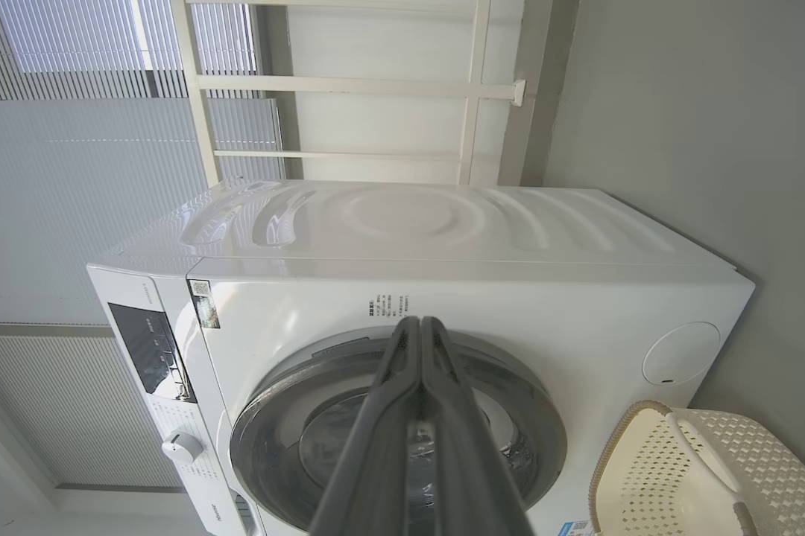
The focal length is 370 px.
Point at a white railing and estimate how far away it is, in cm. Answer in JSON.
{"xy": [471, 90], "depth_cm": 104.0}
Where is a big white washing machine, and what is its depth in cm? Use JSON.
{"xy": [259, 291], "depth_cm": 39.6}
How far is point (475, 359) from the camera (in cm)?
40.4
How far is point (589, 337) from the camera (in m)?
0.44
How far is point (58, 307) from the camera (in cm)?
147.2
